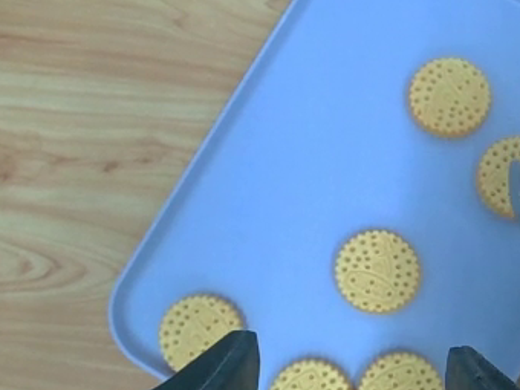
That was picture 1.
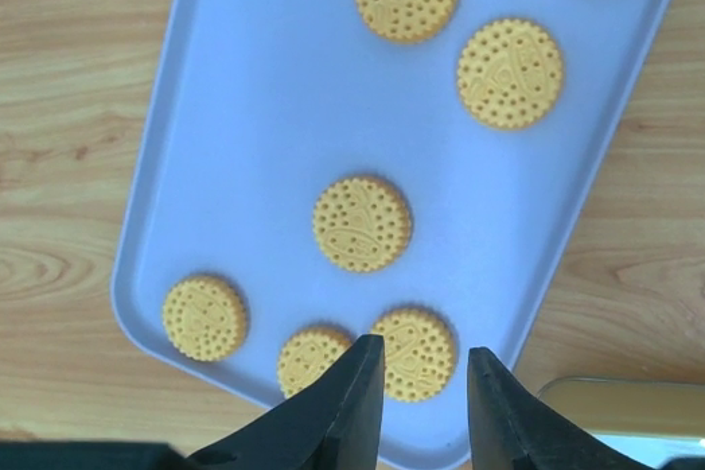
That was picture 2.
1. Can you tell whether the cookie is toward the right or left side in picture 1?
Right.
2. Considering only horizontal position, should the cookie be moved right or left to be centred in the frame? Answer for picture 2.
Left.
